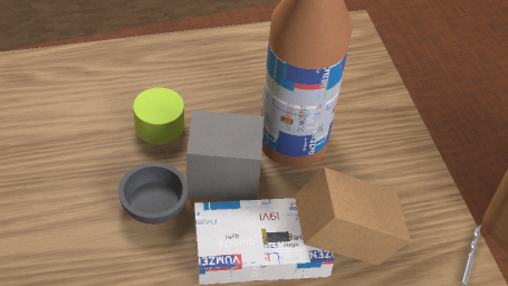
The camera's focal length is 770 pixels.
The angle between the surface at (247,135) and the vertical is 90°.
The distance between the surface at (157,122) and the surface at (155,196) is 0.069 meters.
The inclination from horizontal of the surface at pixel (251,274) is 90°.
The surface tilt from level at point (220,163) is 90°.
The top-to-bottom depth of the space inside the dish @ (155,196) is 0.016 meters.
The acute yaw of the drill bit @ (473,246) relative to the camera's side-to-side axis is 68°.
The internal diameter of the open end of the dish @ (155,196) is 0.050 meters.
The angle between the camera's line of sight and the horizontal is 49°.
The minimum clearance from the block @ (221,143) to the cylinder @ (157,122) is 0.022 meters.
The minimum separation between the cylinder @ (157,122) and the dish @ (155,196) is 0.038 meters.
